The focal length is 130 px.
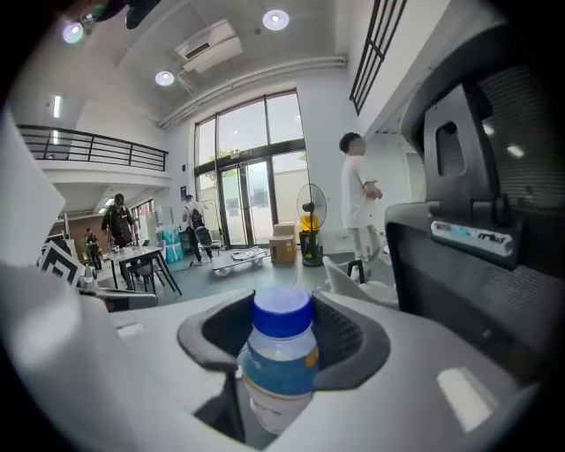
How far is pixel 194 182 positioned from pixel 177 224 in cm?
153.7

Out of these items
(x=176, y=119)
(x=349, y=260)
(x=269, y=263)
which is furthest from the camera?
(x=176, y=119)

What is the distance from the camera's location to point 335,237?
2793mm

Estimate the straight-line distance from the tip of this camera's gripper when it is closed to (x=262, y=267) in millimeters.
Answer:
2487

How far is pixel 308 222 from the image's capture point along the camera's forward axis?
2903mm

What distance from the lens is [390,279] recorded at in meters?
1.44

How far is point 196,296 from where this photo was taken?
1.55 m

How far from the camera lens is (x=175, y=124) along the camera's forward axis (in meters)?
3.49

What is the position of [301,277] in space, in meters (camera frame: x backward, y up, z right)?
(-1.965, -0.811, 0.281)

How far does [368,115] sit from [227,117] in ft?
13.31

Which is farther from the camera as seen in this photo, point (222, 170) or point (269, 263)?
point (222, 170)

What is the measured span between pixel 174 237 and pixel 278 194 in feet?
10.22

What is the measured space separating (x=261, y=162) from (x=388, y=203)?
335.2 cm

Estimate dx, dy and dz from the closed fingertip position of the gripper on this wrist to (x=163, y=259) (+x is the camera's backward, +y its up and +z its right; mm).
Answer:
(-1327, -425, -1626)

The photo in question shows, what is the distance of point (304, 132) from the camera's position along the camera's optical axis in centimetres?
286.9

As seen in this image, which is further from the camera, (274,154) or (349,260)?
(274,154)

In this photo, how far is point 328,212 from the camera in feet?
9.31

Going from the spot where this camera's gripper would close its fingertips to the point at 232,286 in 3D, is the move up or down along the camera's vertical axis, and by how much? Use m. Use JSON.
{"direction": "down", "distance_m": 0.868}

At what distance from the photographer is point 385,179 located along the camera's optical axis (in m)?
2.54

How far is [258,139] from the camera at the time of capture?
335.3cm

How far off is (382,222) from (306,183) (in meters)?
2.04

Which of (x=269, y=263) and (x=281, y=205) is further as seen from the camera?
(x=281, y=205)

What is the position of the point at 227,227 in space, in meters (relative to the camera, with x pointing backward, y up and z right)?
(-3.834, -0.069, -1.680)

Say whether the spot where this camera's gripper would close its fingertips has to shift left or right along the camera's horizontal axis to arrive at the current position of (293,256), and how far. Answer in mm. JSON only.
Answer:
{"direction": "right", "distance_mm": 213}

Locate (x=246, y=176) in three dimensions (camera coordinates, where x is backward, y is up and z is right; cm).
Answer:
(-351.9, 136.2, -101.5)

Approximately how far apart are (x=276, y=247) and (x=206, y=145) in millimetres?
4097

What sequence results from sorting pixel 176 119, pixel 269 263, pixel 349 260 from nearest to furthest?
pixel 349 260 < pixel 269 263 < pixel 176 119
